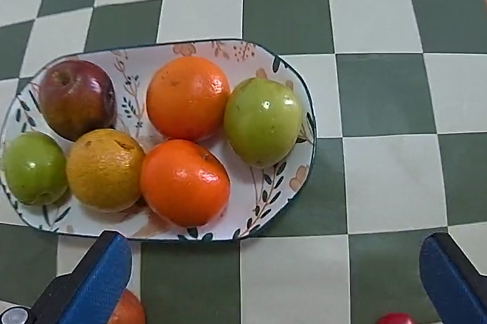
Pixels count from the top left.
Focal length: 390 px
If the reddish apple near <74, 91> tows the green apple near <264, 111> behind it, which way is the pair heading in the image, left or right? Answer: Left.
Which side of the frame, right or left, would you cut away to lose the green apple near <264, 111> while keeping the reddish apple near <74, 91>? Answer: Right.
